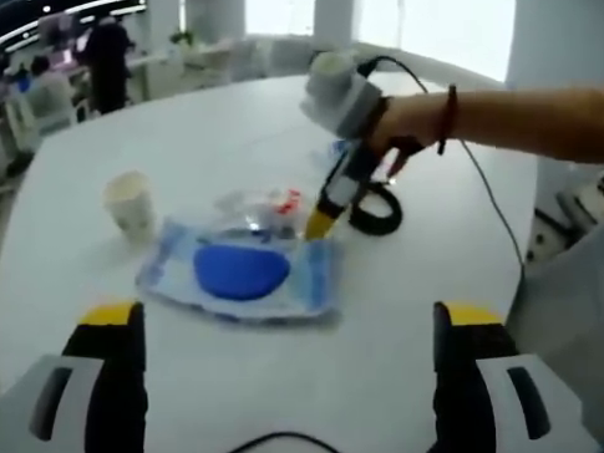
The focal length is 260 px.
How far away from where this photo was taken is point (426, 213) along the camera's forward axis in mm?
403

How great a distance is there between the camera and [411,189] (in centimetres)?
45.3

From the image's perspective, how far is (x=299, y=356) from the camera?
22.8 centimetres

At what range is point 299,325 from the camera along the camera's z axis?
0.832ft

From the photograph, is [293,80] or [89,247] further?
[293,80]

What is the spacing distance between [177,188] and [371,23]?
9.375 feet

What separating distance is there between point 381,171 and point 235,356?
16.43 inches

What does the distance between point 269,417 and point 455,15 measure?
108.48 inches

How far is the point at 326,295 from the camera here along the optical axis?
262mm

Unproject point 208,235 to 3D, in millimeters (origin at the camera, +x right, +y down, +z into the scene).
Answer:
(-118, 14, 323)

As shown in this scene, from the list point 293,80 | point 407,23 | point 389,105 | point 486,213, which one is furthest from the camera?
point 407,23

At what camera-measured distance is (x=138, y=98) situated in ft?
8.13

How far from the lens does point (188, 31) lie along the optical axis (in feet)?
7.84

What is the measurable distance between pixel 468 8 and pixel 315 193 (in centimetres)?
247.4

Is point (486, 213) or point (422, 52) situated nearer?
point (486, 213)

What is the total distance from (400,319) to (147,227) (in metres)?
0.32

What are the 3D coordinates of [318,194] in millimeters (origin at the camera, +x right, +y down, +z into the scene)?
(26, -51, 422)

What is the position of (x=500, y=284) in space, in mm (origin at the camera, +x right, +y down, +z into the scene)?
(277, 91, 289)

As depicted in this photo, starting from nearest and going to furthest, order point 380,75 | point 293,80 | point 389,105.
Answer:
point 389,105
point 293,80
point 380,75

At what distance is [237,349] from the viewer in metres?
0.23

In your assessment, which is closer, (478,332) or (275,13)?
(478,332)

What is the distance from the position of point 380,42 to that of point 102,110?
2.93 m

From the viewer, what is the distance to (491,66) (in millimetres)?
1519
